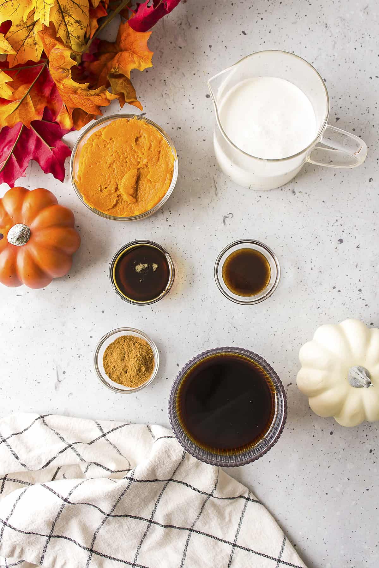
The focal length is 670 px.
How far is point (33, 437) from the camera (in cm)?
69.6
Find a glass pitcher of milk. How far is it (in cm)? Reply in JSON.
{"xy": [276, 121], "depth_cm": 61.4}
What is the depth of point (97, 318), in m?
0.706
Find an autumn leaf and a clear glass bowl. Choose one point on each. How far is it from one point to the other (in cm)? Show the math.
Autumn leaf: at (68, 84), depth ≈ 62.5 cm
Clear glass bowl: at (255, 448), depth ≈ 62.4 cm
Difference in the image plane ≈ 38.1 cm
Depth difference = 62.5 - 62.4 = 0.1 cm
Total distance = √(difference in the image plane² + depth difference²) = √(38.1² + 0.1²) = 38.1 cm
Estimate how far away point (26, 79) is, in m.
0.662
